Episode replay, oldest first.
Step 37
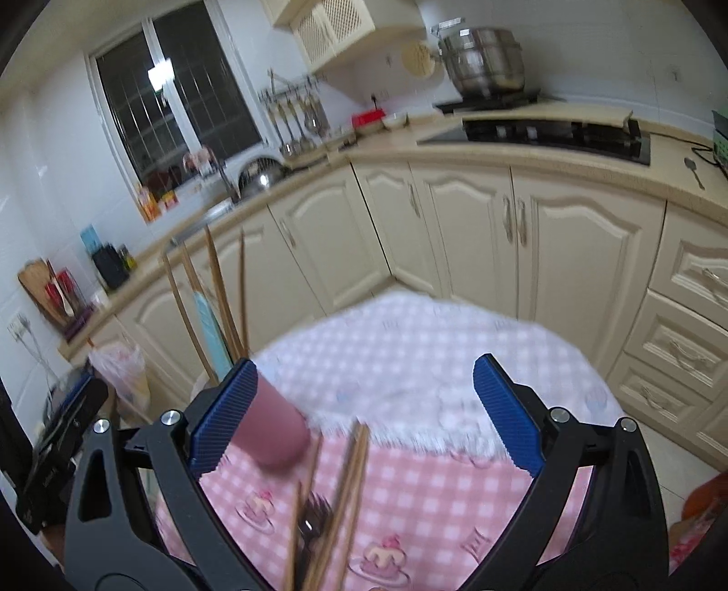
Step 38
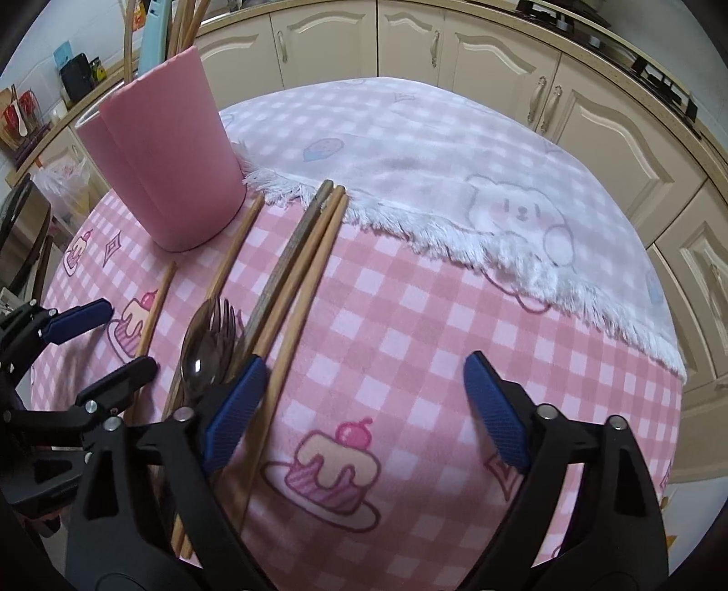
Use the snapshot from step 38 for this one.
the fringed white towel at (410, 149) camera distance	0.19 m
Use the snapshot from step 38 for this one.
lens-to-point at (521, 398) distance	0.08 m
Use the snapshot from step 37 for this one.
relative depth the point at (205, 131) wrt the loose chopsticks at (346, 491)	1.11 m
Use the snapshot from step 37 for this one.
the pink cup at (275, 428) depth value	0.23 m
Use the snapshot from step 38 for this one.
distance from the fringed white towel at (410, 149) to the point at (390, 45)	1.06 m
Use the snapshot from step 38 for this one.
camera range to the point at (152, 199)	0.11 m
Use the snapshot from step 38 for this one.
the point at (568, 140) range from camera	0.47 m
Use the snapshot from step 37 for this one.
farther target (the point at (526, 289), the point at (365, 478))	The point at (526, 289)
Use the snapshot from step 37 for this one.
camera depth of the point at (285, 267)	1.23 m
